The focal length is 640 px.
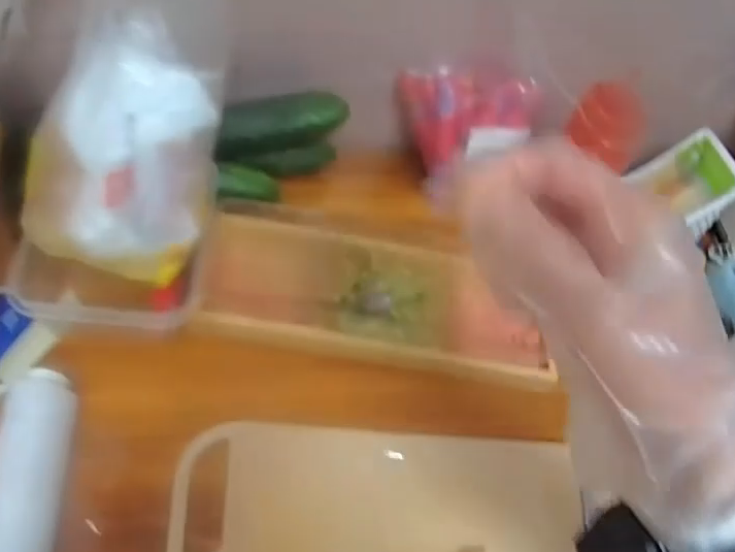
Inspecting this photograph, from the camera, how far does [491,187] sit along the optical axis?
21.0 centimetres

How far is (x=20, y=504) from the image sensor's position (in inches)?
12.75

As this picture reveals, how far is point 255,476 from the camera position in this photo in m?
0.406

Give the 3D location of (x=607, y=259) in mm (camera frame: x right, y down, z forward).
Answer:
(80, -8, 203)

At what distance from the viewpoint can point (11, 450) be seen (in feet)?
1.118

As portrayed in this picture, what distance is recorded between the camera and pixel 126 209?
371 mm

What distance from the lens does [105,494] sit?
36.4 cm

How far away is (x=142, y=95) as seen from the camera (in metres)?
0.337

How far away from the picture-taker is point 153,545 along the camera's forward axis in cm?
35.2

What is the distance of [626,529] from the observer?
21.7cm
